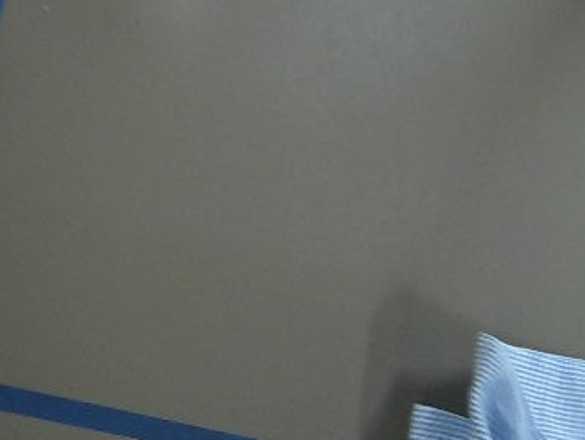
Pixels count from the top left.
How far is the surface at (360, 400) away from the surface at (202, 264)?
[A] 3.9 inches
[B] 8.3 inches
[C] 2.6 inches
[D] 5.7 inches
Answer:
A
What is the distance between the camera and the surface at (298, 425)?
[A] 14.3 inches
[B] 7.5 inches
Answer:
A
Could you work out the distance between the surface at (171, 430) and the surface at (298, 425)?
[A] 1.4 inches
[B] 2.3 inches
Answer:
B
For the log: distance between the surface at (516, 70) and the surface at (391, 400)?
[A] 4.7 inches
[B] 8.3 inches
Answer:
B
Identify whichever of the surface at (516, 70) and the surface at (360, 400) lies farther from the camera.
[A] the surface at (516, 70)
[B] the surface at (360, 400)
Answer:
A
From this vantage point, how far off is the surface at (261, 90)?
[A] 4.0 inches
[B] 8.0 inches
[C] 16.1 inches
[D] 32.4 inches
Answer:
C
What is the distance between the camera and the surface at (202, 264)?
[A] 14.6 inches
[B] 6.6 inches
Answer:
A
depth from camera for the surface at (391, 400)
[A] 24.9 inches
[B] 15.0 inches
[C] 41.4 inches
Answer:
B
